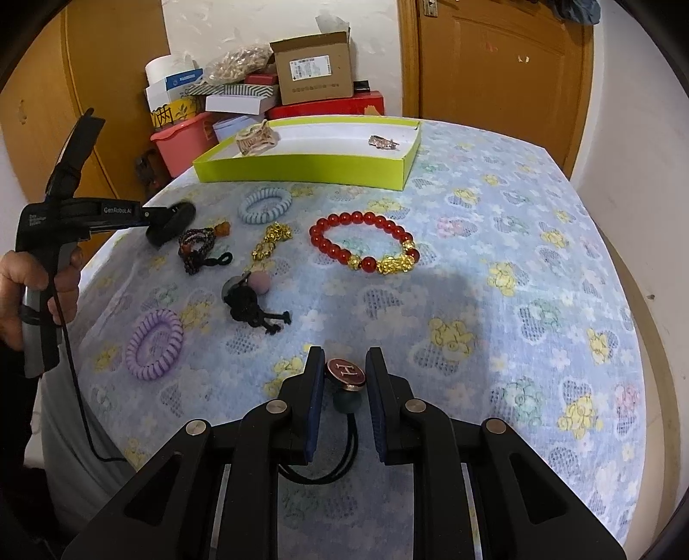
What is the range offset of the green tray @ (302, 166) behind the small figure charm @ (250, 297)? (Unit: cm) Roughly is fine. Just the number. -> 10
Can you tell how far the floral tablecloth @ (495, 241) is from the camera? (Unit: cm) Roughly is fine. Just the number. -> 18
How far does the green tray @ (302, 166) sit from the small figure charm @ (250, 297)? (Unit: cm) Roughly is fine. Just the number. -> 16
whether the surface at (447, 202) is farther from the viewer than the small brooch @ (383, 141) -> no
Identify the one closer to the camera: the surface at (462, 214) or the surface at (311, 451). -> surface at (311, 451)
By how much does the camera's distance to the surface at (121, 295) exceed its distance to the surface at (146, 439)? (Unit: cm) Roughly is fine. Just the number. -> 8
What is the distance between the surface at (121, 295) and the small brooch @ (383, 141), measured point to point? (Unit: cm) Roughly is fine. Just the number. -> 34
